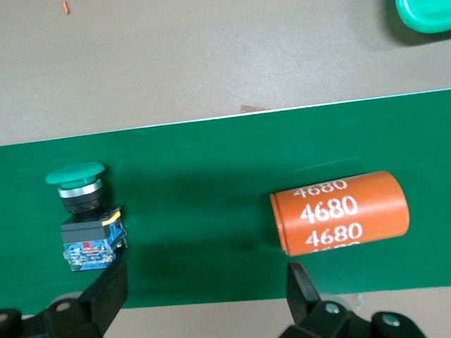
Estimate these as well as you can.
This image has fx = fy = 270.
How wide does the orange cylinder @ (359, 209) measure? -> 1.7 inches.
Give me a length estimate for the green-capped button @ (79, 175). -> 1.6 inches.
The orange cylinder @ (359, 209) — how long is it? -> 3.2 inches.
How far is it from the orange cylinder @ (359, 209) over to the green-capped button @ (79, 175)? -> 7.6 inches.
